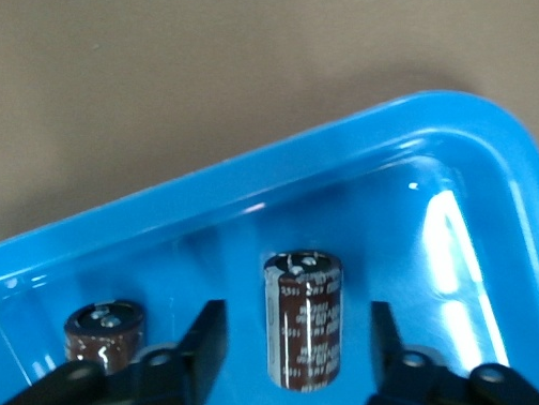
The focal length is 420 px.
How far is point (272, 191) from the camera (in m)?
0.138
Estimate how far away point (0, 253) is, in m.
0.147
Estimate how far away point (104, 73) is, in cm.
16.8
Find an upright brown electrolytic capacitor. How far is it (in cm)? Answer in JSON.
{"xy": [304, 319], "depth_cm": 15.0}
